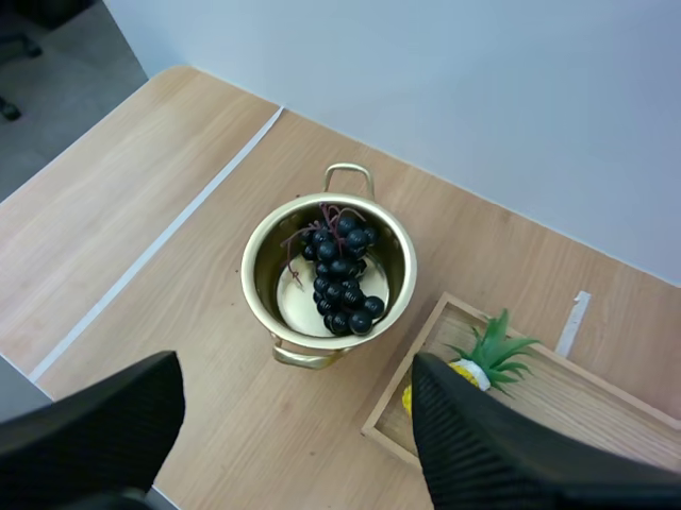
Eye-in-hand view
Prompt: What's the depth of point <210, 129> in this frame? A rough figure will do. Reply in plain English.
Response: I'd say 23 in.

Prompt: Which is nearest the camera out of point <45, 122> and point <630, 366>? Reply in plain English.
Response: Point <630, 366>, I think.

Prompt: What depth would a depth sensor at the camera report for point <603, 210>? A rough figure will do. Reply in plain English.
Response: Point <603, 210> sits about 17 in away.

